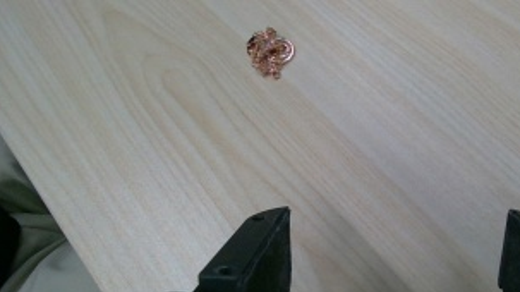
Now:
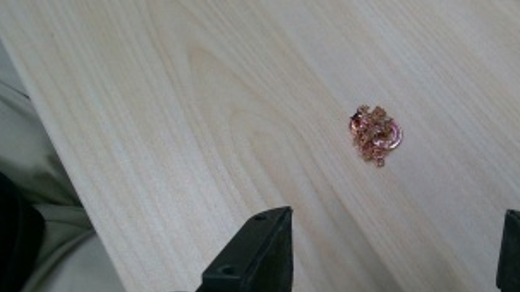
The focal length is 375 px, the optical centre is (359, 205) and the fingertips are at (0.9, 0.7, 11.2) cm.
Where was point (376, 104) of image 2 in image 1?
[269, 29]
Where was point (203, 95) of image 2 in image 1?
[118, 48]
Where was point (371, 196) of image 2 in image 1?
[275, 110]
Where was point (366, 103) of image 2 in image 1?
[261, 29]
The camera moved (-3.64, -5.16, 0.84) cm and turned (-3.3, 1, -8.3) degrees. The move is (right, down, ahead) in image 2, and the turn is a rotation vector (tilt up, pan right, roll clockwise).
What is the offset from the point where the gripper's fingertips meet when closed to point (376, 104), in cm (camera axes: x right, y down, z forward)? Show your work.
Match in image 1: (269, 29)
Lens distortion: small
With the camera's turn undone = (269, 29) rotated by (3.3, -1, 8.3) degrees = (288, -11)
Parallax in y = -11 - 104 = -115 px
Pixels from centre = -11 - 205 = -216 px
Depth = (focal length · move down - pixels from centre · move ahead) / parallax = (375 · (-5.16) - (-216) · 0.84) / (-115) = (-1935 - (-181.44)) / (-115) = -1753.56 / (-115) = 15.2 cm
Right of the camera = (x - centre x) · depth / focal length = (376 - 359) · 15.2 / 375 = 0.7 cm
Down from the camera = (y - centre y) · depth / focal length = (104 - 205) · 15.2 / 375 = -4.1 cm
Offset = (right, down, depth) - fingertips = (0.7, -4.1, 15.2) - (0.9, 0.7, 11.2) = (-0.2, -4.8, 4.0) cm
Between the fingers? no
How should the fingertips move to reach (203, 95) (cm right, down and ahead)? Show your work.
Match in image 1: (118, 48)
Lens distortion: small
With the camera's turn undone = (118, 48) rotated by (3.3, -1, 8.3) degrees = (129, -15)
Parallax in y = -15 - 95 = -110 px
Pixels from centre = -15 - 205 = -220 px
Depth = (focal length · move down - pixels from centre · move ahead) / parallax = (375 · (-5.16) - (-220) · 0.84) / (-110) = (-1935 - (-184.8)) / (-110) = -1750.2 / (-110) = 15.9 cm
Right of the camera = (x - centre x) · depth / focal length = (203 - 359) · 15.9 / 375 = -6.6 cm
Down from the camera = (y - centre y) · depth / focal length = (95 - 205) · 15.9 / 375 = -4.7 cm
Offset = (right, down, depth) - fingertips = (-6.6, -4.7, 15.9) - (0.9, 0.7, 11.2) = (-7.5, -5.4, 4.7) cm
Between the fingers? no
